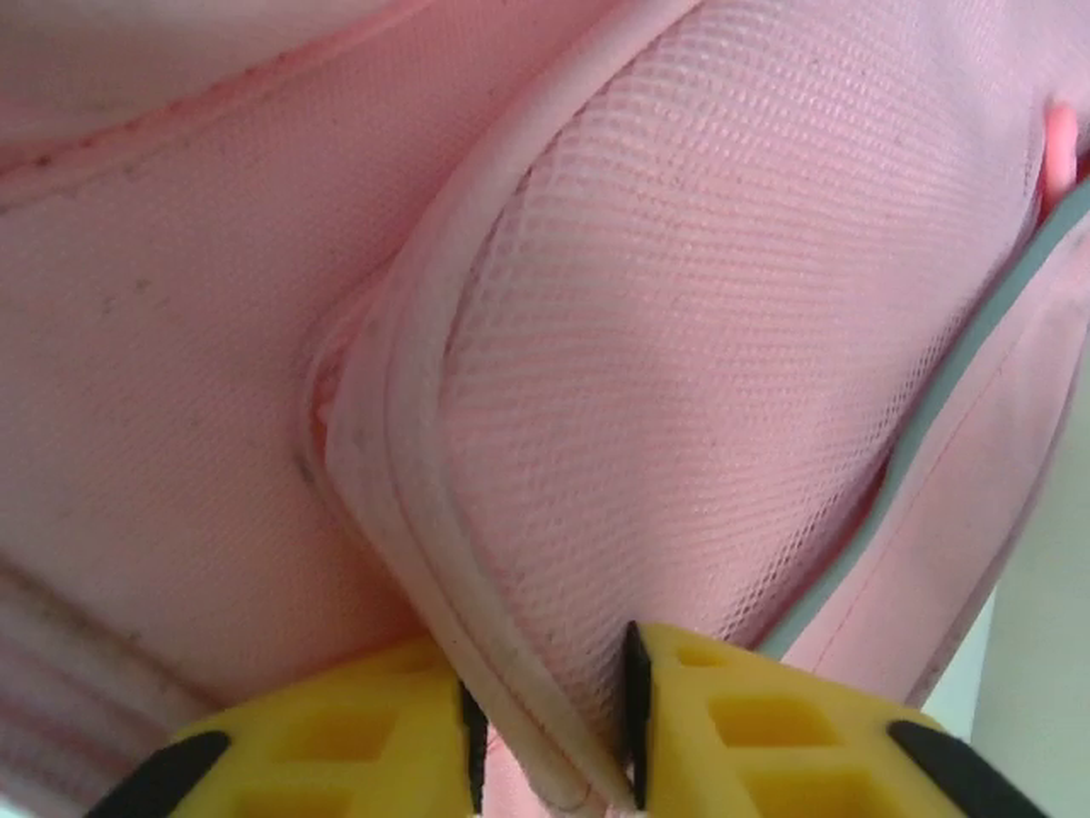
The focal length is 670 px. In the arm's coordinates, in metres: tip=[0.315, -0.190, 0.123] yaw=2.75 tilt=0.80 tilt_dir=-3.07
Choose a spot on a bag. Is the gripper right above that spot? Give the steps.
Bag: pixel (516, 328)
Going straight down, the gripper lands at: (557, 657)
Offset right in the image ≈ -0.010 m
Offset up in the image ≈ 0.046 m
Image right, in the arm's axes = (cos(yaw), sin(yaw)) = (cos(2.75), sin(2.75)) = (-0.924, 0.382)
Image up, in the arm's axes = (-sin(yaw), cos(yaw)) = (-0.382, -0.924)
Move = offset right · image right + offset up · image up = -0.010 · (-0.924, 0.382) + 0.046 · (-0.382, -0.924) = (-0.008, -0.046) m
Target = tip + move = (0.315, -0.190) + (-0.008, -0.046) = (0.307, -0.236) m
Length of the move = √((-0.008)² + (-0.046)²) = 0.047 m
Lined up (within 0.02 m)? 0.047 ≥ 0.02, so no
